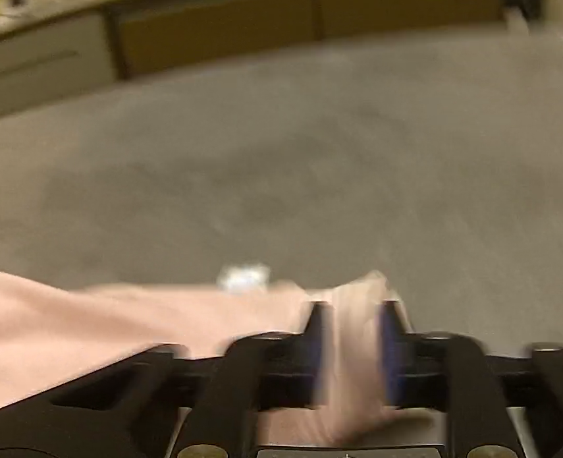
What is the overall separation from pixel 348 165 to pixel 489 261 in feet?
0.400

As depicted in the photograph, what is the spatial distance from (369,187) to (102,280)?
0.166m

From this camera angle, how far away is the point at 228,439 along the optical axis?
6.4 centimetres

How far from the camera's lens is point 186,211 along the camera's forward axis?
0.302 meters

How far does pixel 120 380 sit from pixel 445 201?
22.9 cm

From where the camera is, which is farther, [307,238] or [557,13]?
[557,13]

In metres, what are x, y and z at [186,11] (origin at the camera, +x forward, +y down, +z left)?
(1.251, -0.592, 0.278)

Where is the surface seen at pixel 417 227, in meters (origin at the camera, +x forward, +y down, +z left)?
(0.257, -0.001, -0.073)

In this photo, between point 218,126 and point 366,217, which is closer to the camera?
point 366,217

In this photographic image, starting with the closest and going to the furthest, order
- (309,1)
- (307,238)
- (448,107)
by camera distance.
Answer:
(307,238) < (448,107) < (309,1)

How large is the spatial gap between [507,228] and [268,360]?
19.6 cm

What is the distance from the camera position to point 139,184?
1.111 ft

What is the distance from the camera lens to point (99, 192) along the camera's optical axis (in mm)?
342

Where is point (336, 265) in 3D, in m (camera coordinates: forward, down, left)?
(0.245, 0.018, -0.027)

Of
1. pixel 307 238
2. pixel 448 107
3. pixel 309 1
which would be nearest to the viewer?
pixel 307 238

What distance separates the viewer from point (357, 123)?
1.182ft

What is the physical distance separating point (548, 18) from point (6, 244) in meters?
1.794

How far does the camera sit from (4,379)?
18.3cm

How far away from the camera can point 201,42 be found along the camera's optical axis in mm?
1306

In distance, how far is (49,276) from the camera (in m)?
0.274

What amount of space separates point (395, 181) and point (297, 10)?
1.130 metres

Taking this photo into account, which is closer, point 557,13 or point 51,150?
point 51,150

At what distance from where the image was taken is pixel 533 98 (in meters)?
0.359
